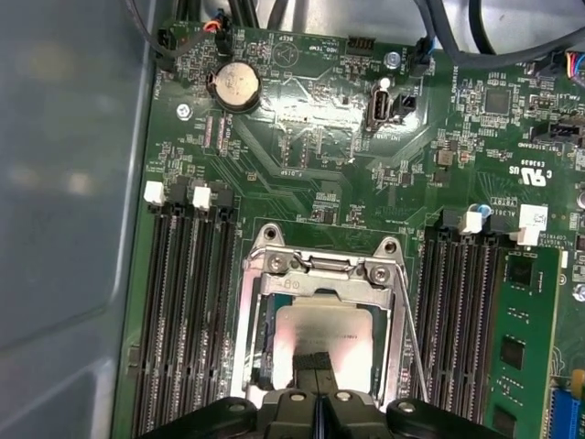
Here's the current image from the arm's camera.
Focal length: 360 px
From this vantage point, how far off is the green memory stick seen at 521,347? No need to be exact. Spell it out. fifteen centimetres
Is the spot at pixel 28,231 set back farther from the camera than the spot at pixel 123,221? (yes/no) no
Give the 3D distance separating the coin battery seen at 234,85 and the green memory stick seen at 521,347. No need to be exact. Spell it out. sixteen centimetres
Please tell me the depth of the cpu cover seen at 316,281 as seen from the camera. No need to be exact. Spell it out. sixteen centimetres
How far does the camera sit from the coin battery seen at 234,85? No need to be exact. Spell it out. sixteen centimetres
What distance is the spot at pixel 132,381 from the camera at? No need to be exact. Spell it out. sixteen centimetres
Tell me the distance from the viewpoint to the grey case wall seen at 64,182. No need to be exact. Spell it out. twelve centimetres
